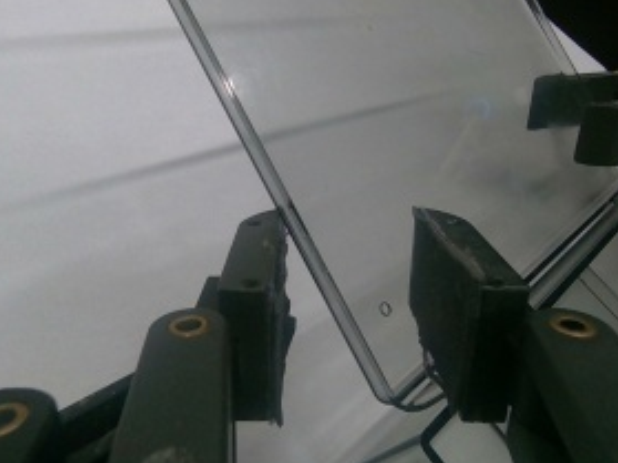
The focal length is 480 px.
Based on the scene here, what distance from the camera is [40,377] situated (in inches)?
4.34

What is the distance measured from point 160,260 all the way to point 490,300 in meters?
0.10

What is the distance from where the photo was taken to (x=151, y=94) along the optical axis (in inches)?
7.21

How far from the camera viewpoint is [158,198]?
15.5 centimetres

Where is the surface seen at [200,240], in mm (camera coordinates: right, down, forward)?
(-34, 3, 152)

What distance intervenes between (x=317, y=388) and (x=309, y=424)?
0.01m

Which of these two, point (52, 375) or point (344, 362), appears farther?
point (344, 362)

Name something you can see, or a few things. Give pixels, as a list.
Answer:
- lid (408, 100)

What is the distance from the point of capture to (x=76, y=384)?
0.369ft

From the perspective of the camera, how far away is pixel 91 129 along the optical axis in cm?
16.1

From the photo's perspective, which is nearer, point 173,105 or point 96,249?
point 96,249

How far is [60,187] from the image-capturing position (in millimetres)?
143

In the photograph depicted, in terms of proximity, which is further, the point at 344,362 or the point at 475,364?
the point at 344,362

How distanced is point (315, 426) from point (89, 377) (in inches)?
2.36

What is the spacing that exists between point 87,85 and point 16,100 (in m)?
0.03

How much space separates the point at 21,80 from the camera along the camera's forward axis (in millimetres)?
161

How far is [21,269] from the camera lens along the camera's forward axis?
0.12 m

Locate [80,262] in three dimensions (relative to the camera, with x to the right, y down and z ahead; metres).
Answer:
(-0.063, 0.009, 0.131)
